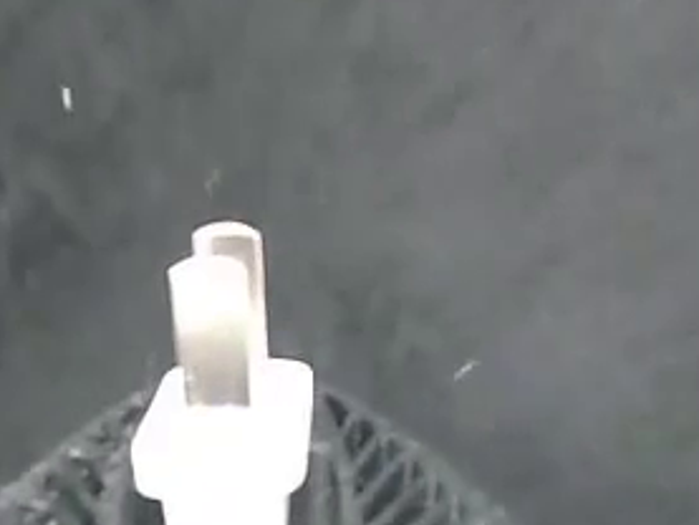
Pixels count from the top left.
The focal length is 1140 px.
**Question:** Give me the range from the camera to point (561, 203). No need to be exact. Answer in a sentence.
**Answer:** Point (561, 203) sits about 15 cm away.

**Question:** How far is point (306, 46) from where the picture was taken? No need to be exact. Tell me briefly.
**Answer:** Estimated at 14 cm.

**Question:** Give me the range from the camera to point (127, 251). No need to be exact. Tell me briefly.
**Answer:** Close to 14 cm.

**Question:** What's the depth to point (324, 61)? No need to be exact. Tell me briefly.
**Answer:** Somewhere near 14 cm.

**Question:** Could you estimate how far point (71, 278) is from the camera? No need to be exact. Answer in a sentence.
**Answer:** Point (71, 278) sits about 14 cm away.

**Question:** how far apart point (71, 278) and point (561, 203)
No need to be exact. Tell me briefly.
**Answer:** Just about 6 cm.

